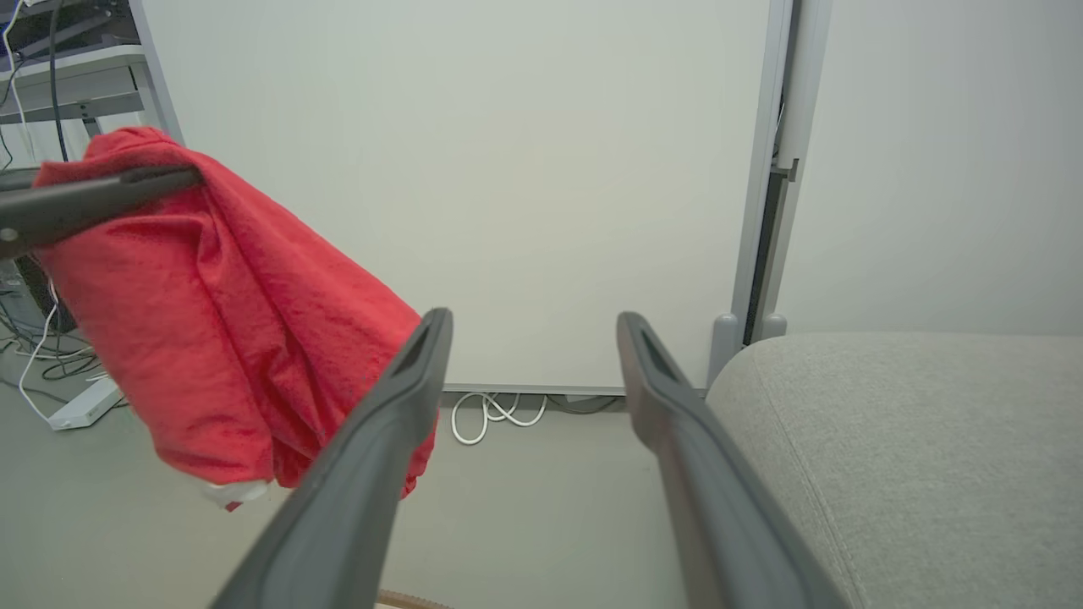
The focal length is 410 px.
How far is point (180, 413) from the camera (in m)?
0.167
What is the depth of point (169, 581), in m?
0.593
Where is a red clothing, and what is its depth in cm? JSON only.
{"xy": [246, 331], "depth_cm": 18.2}
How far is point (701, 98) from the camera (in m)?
0.593
